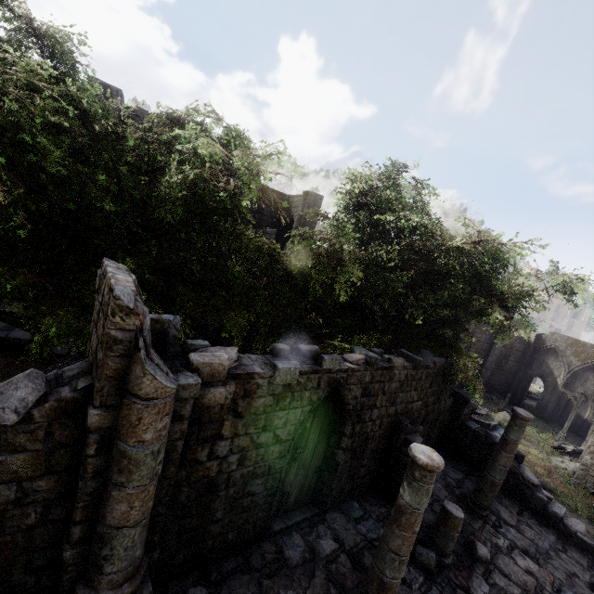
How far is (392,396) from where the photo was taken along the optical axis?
9250 mm

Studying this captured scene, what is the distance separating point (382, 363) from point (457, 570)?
584cm

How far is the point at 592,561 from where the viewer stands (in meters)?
9.96

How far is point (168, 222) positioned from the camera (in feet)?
25.6

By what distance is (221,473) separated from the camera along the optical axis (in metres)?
5.78

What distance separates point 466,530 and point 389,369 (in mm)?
6170

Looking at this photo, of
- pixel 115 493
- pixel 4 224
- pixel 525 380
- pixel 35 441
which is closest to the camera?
pixel 35 441

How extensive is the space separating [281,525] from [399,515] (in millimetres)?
3573

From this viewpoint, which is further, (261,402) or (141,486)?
(261,402)

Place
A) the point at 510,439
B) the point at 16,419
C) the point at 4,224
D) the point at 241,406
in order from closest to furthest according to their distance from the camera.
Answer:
the point at 16,419, the point at 241,406, the point at 4,224, the point at 510,439

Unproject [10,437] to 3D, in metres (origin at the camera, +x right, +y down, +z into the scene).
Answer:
(-3.32, 1.63, 3.45)

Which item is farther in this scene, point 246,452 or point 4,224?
point 4,224

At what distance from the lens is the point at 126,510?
4.05 meters

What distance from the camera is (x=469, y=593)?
24.7 feet

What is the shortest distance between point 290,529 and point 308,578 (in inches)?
46.1

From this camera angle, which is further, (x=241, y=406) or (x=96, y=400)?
(x=241, y=406)

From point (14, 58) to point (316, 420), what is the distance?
9.23m

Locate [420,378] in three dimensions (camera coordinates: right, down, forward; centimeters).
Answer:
(421, 276, 1010)

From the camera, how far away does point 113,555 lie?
413 cm

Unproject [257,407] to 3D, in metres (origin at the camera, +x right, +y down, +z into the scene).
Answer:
(-0.77, 2.17, 5.80)

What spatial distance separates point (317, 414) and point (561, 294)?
37.5 ft

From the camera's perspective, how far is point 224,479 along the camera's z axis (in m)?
5.88

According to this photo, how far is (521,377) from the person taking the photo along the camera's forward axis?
36.5m
